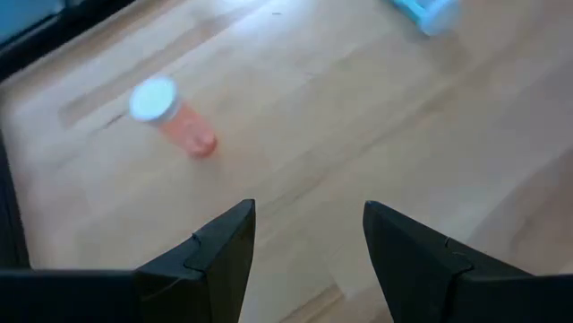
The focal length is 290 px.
Input: Viewed upside down, would the blue bottle at x=439, y=16 look higher in the photo than the white cap at x=154, y=102?
Output: no
Input: Where would you grab the white cap at x=154, y=102, its right or left side, to pull it out toward the nearest side edge of the image?
Output: left
Input: To list the white cap at x=154, y=102 ahead of the blue bottle at x=439, y=16 when naming things across the image from one edge to the other, which edge, right or left, do you begin at?
Output: left
